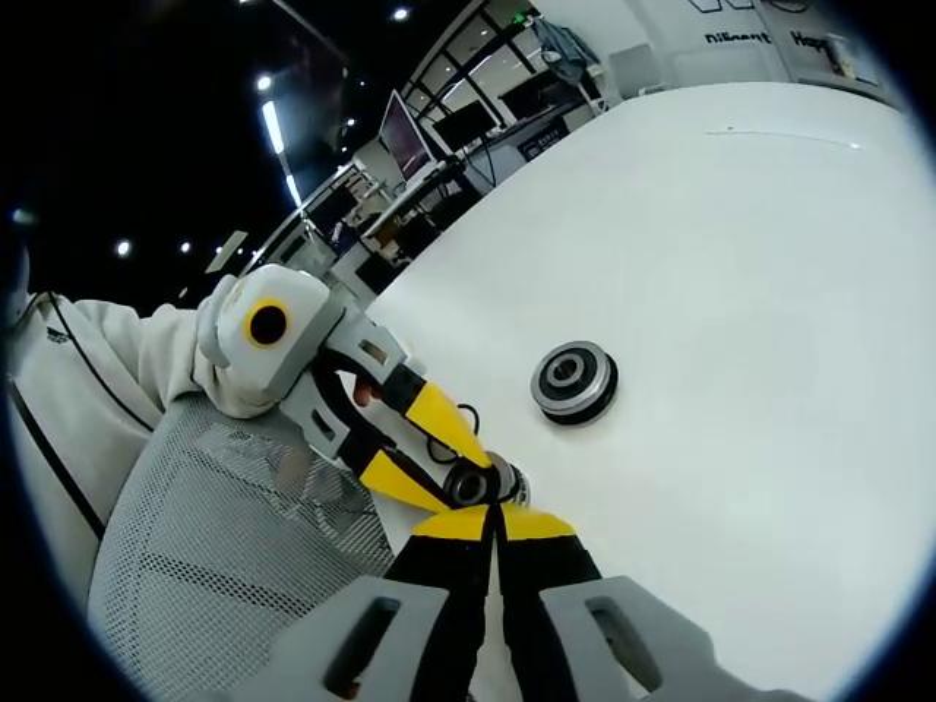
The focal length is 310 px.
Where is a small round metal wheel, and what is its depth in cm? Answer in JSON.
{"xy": [574, 383], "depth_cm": 13.8}
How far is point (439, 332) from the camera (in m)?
0.303
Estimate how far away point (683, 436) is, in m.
0.106
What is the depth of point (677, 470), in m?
0.100
